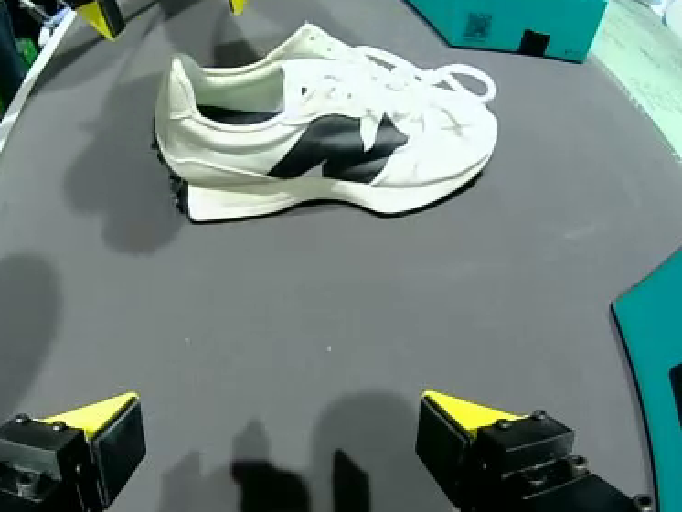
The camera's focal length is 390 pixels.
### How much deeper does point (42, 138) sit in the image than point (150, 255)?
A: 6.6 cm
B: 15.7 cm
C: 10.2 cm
A

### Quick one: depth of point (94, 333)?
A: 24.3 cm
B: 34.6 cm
A

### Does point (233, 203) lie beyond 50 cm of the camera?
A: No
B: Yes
A

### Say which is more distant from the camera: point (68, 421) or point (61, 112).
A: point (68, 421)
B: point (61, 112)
B

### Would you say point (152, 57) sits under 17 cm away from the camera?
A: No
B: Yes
A

